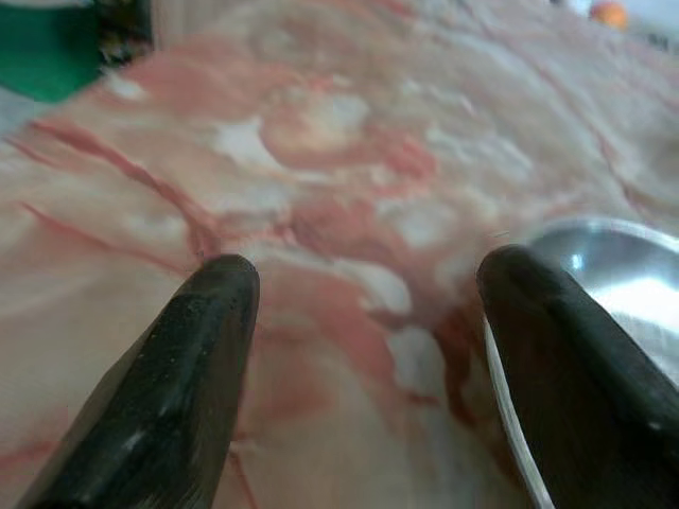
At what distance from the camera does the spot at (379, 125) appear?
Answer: Somewhere near 265 millimeters.
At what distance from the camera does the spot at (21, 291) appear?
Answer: Somewhere near 136 millimeters.
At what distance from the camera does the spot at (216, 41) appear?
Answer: Somewhere near 281 millimeters.
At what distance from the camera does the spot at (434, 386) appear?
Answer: Somewhere near 153 millimeters.
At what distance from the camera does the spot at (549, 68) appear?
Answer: Somewhere near 439 millimeters.
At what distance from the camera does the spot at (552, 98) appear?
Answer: Somewhere near 382 millimeters.
